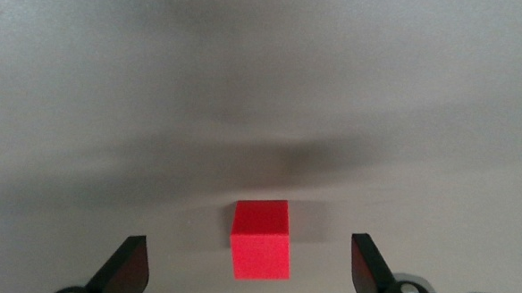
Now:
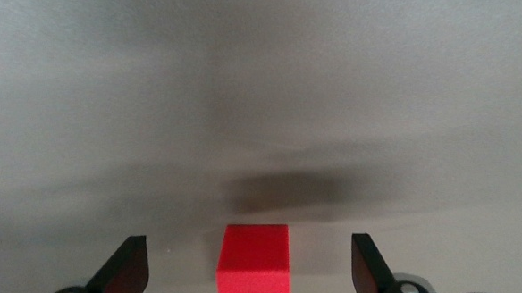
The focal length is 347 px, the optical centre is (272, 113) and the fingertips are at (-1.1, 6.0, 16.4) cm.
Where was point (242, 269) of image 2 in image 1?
[250, 232]
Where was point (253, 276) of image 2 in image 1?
[259, 238]
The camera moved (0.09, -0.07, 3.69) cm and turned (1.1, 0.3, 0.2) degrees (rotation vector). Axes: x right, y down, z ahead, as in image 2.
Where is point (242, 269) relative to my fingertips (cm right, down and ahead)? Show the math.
Match in image 1: (250, 232)
Lens distortion: small
Without the rotation = (250, 232) rotated by (-1.1, -0.3, -0.2) degrees = (248, 240)
Shift in y = 240 - 269 = -29 px
Pixels from centre = 240 - 113 = 127 px
Depth = (focal length * move down - pixels from centre * move ahead) / shift = (347 * (-0.07) - 127 * 3.69) / (-29) = (-24.29 - 468.63) / (-29) = -492.92 / (-29) = 17.0 cm
Right of the camera = (x - centre x) * depth / focal length = (242 - 272) * 17.0 / 347 = -1.5 cm
Down from the camera = (y - centre y) * depth / focal length = (269 - 113) * 17.0 / 347 = 7.6 cm
From the fingertips = (right, down, depth) - fingertips = (-1.5, 7.6, 17.0) - (-1.1, 6.0, 16.4) = (-0.4, 1.6, 0.6) cm
Between the fingers? maybe
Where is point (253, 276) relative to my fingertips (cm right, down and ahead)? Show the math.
Match in image 1: (259, 238)
Lens distortion: small
Without the rotation = (259, 238) rotated by (-1.1, -0.3, -0.2) degrees = (258, 246)
Shift in y = 246 - 276 = -30 px
Pixels from centre = 246 - 113 = 133 px
Depth = (focal length * move down - pixels from centre * move ahead) / shift = (347 * (-0.07) - 133 * 3.69) / (-30) = (-24.29 - 490.77) / (-30) = -515.06 / (-30) = 17.2 cm
Right of the camera = (x - centre x) * depth / focal length = (253 - 272) * 17.2 / 347 = -0.9 cm
Down from the camera = (y - centre y) * depth / focal length = (276 - 113) * 17.2 / 347 = 8.1 cm
From the fingertips = (right, down, depth) - fingertips = (-0.9, 8.1, 17.2) - (-1.1, 6.0, 16.4) = (0.2, 2.1, 0.8) cm
Between the fingers? no
